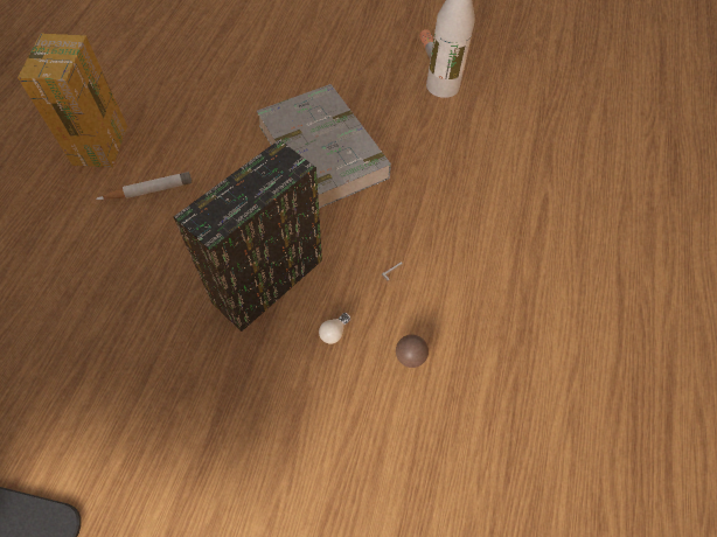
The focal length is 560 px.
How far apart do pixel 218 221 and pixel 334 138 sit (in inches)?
13.88

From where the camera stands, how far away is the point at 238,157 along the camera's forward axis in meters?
0.911

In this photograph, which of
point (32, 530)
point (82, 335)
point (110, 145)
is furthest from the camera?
point (110, 145)

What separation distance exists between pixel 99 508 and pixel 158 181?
46.2 cm

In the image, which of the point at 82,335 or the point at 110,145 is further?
the point at 110,145

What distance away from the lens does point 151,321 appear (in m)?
0.760

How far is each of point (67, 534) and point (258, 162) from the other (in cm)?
46.2

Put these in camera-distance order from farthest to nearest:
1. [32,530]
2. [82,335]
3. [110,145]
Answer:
[110,145] → [82,335] → [32,530]

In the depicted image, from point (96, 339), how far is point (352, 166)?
43.8 cm

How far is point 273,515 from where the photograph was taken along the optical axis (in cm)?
64.1

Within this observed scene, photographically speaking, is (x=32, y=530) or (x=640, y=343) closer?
(x=32, y=530)

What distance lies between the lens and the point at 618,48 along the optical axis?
42.18 inches

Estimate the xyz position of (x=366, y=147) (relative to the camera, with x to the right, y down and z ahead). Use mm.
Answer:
(12, -191, 882)

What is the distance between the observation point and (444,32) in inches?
34.85

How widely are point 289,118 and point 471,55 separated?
1.271 ft

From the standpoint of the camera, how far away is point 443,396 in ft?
2.350

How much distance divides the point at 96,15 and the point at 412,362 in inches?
36.21

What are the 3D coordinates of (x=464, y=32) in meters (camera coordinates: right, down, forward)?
(0.166, -0.372, 0.879)

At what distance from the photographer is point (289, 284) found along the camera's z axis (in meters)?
0.776

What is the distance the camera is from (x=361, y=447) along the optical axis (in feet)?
2.236

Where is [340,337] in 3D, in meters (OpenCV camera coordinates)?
(-0.024, 0.091, 0.736)

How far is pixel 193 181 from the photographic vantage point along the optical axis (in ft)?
2.898

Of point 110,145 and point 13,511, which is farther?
point 110,145
